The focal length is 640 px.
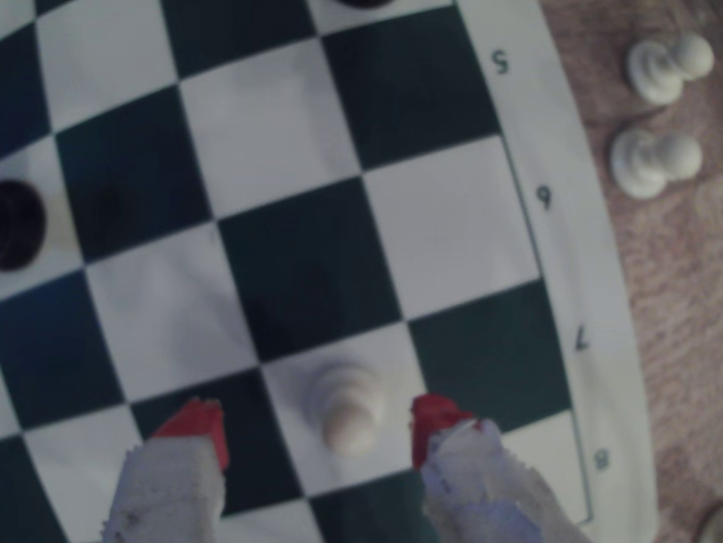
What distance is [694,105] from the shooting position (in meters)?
0.16

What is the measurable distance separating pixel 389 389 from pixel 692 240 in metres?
0.10

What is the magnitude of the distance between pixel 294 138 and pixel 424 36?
0.139ft

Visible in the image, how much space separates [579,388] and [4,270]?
0.505 feet

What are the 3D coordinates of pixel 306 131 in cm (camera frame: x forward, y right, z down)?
(15.0, -1.3, -3.4)

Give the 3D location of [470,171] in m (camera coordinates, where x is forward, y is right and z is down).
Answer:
(0.153, 0.027, -0.025)

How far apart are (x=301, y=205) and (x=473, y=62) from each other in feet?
0.19

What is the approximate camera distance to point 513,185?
0.504ft

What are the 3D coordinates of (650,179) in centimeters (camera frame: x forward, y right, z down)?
(14.7, 7.4, -2.4)

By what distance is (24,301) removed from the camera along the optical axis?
147 mm

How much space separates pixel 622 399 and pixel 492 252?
2.17 inches

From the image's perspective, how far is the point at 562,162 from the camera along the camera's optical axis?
0.505 ft

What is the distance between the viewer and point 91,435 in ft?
0.49

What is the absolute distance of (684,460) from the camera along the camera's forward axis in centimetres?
15.9

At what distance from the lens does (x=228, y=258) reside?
150 mm

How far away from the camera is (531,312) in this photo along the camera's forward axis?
6.09 inches

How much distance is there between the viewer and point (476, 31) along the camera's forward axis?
0.15 meters

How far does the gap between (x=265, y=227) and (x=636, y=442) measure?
11.6cm
